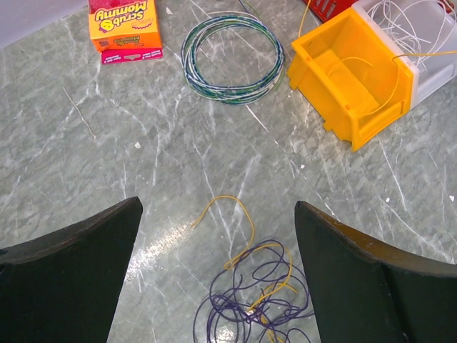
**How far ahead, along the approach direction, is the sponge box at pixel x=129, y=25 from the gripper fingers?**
37.1 centimetres

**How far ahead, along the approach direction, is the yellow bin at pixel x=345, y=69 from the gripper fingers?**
36.6 centimetres

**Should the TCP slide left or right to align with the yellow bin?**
right

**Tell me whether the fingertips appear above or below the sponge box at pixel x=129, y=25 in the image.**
below

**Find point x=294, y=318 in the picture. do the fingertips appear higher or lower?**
higher

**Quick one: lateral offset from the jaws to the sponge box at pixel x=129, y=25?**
15.2 centimetres left

